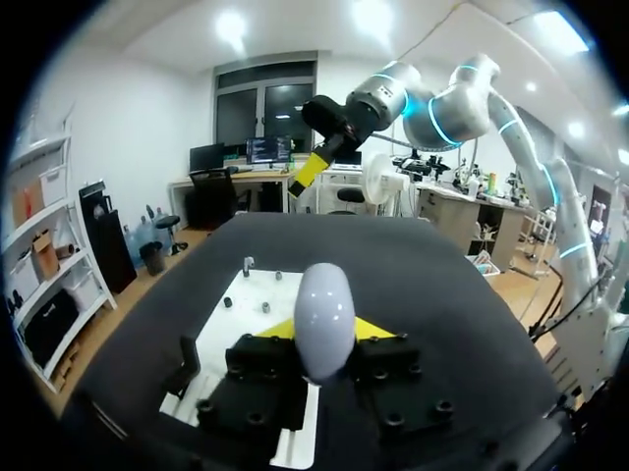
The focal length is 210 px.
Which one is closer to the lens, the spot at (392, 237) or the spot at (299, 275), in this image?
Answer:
The spot at (299, 275).
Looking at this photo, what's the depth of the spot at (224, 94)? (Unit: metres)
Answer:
2.42 metres.
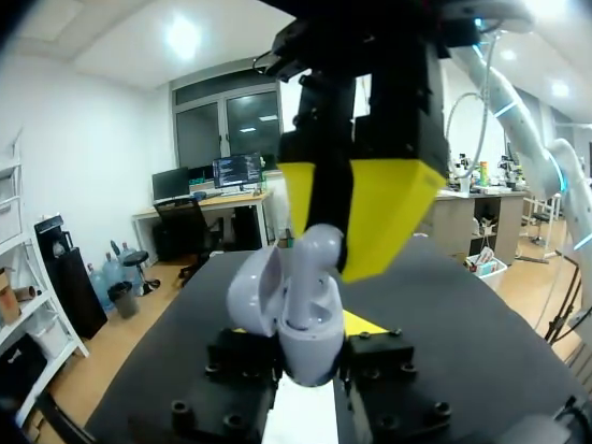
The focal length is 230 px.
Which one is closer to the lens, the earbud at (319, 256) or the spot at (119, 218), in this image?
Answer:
The earbud at (319, 256).
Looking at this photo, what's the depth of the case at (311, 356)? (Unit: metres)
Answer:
0.08 metres.
